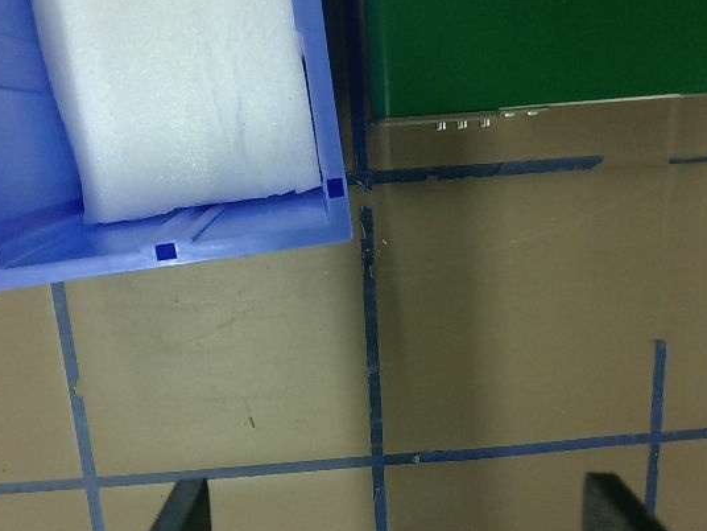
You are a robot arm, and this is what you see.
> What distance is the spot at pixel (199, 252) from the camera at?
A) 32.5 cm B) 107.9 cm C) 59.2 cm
A)
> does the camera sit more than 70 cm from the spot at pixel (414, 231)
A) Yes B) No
B)
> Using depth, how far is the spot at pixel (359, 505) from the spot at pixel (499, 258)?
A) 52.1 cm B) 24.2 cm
B)
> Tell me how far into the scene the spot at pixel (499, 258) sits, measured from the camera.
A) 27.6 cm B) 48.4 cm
B)
